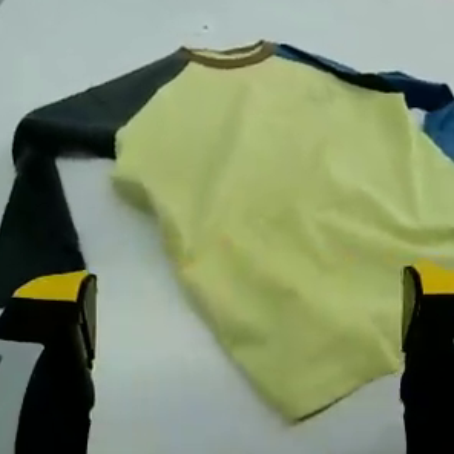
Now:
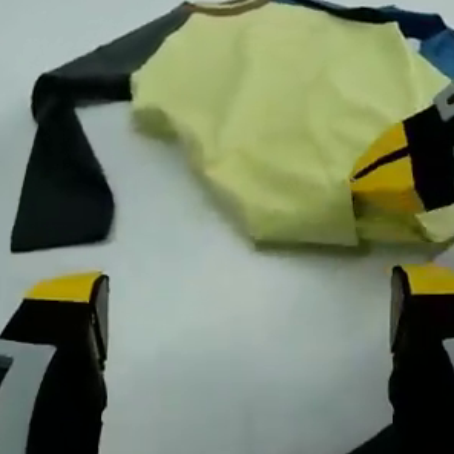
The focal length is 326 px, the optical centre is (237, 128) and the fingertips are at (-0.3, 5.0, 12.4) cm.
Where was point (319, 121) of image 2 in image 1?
[308, 208]
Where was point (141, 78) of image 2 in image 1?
[127, 137]
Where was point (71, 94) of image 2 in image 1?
[53, 144]
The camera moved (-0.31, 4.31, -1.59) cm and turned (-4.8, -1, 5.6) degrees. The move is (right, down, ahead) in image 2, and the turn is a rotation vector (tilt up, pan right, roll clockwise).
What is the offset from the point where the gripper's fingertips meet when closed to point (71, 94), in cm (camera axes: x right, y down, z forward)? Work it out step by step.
In image 1: (53, 144)
Lens distortion: too large to triangulate
Estimated depth: about 29.0 cm
Right of the camera: about -16.4 cm
Down from the camera: about -3.4 cm
Offset = (right, down, depth) - fingertips = (-16.4, -3.4, 29.0) - (-0.3, 5.0, 12.4) = (-16.1, -8.4, 16.6) cm
Between the fingers? no
